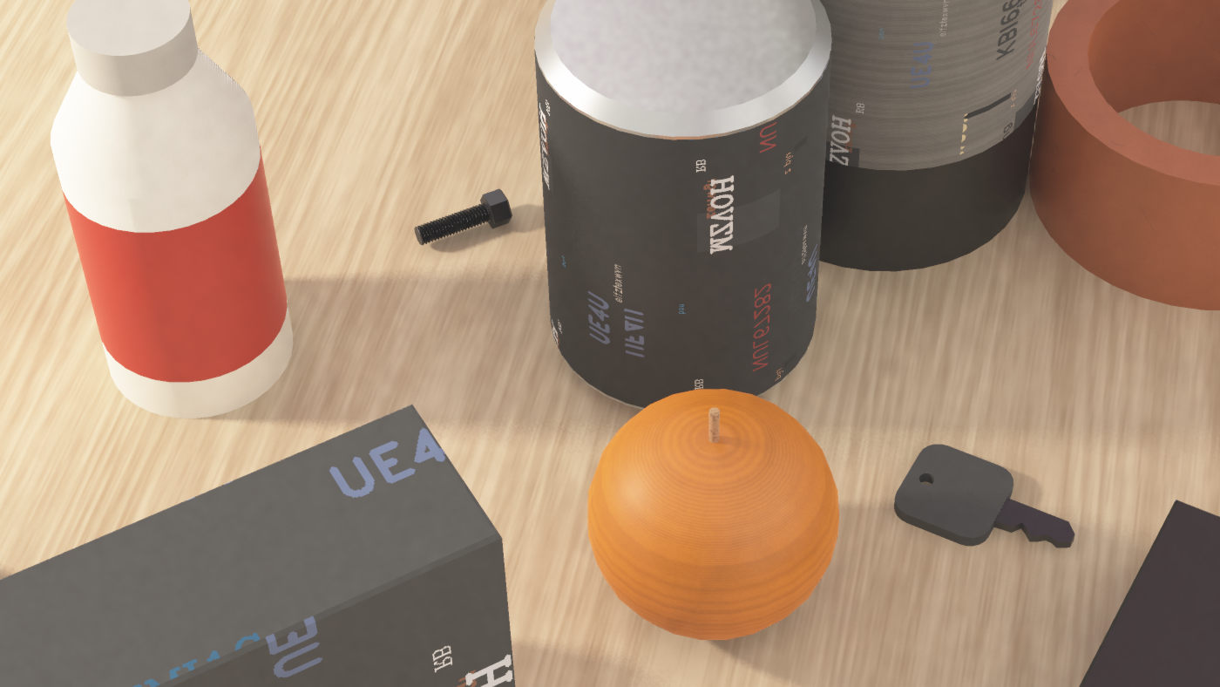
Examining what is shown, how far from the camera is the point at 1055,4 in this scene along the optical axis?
77.6 cm

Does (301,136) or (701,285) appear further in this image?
(301,136)

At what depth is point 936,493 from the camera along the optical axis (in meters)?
0.640

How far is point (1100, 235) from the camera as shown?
68.5cm

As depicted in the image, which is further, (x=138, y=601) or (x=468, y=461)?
(x=468, y=461)

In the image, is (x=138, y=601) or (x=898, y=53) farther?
(x=898, y=53)

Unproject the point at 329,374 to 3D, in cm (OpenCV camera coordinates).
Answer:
(-7.8, 0.9, 67.7)

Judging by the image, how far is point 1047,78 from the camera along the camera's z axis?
0.686 m

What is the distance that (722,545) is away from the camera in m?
0.575

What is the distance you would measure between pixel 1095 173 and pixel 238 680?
34.0cm

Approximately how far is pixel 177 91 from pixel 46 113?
0.545 feet

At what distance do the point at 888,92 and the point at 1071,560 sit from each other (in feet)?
0.432

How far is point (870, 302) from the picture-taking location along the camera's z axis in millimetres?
691

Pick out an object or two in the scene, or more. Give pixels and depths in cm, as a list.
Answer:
- key [970, 500]: 63.8 cm
- can [682, 189]: 59.7 cm

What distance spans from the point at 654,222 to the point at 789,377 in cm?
8.6

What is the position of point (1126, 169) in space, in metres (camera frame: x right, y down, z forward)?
(0.140, -0.047, 0.662)

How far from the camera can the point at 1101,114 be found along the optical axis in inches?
26.40

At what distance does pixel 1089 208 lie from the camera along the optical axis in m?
0.682
